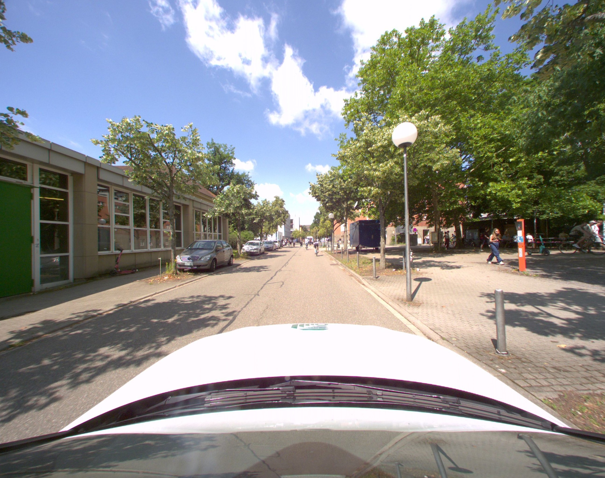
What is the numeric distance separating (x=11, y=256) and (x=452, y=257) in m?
18.8

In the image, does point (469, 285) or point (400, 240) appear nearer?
point (469, 285)

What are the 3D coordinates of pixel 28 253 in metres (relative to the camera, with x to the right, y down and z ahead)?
(-9.01, 0.49, 7.33)

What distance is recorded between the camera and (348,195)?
16.6 m

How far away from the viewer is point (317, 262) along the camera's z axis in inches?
578

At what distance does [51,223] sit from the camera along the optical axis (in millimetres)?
8025

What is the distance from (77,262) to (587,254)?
23958 mm

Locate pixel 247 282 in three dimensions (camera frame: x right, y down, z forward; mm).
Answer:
(-2131, 1582, 8075)

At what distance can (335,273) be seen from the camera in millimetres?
9974

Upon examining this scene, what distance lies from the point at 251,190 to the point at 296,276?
37.4 ft

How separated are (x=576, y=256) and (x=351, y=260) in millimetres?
11158

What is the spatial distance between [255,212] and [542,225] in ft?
96.7

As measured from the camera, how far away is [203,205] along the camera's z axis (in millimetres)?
18859

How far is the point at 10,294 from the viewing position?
22.6ft

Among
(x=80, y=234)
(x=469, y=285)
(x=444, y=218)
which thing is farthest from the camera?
(x=444, y=218)

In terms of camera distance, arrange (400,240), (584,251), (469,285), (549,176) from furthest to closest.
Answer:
(400,240) → (549,176) → (584,251) → (469,285)

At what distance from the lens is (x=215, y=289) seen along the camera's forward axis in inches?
280

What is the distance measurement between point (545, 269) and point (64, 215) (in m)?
17.7

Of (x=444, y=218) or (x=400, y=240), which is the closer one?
(x=444, y=218)

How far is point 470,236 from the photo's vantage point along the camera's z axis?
29450 mm

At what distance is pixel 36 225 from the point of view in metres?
7.53

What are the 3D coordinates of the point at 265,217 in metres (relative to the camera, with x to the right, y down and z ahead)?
(-5.28, -2.52, 28.77)

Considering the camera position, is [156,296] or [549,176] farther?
[549,176]
